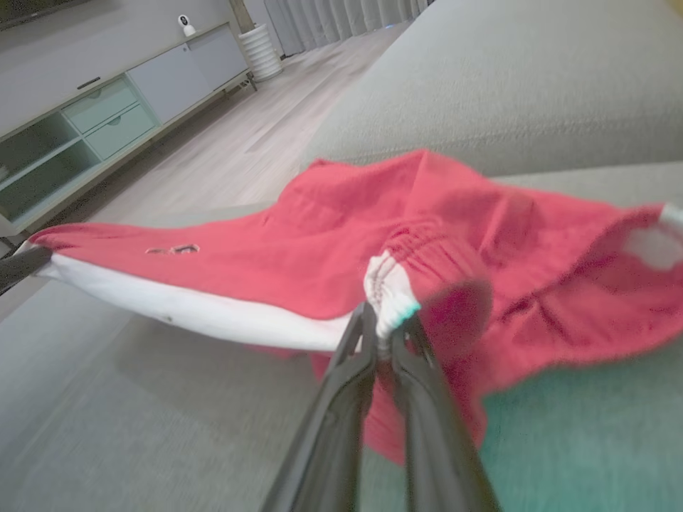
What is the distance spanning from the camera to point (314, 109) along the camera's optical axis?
201.7 cm

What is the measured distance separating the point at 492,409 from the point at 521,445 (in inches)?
0.61

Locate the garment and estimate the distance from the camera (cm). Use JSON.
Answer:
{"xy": [494, 249], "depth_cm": 14.8}

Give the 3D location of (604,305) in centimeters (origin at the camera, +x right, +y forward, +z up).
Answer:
(9.7, 11.8, -1.8)

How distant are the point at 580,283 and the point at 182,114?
8.932 ft

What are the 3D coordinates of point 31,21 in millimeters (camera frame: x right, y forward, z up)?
(-1658, 2042, 1256)

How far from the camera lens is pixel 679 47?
0.363 metres

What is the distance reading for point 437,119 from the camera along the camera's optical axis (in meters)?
0.433

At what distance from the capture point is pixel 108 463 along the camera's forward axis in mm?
179

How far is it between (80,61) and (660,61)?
2.838 metres

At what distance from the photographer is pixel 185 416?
181mm

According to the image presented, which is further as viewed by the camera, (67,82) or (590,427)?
(67,82)

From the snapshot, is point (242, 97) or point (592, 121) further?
point (242, 97)

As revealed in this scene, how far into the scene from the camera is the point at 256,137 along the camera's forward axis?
199.3 centimetres

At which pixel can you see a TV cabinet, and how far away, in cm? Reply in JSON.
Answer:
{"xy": [89, 121], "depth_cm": 198.7}

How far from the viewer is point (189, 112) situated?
2.487 m

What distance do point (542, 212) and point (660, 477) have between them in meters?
0.107

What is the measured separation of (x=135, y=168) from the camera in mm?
2466

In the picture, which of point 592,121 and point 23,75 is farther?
point 23,75
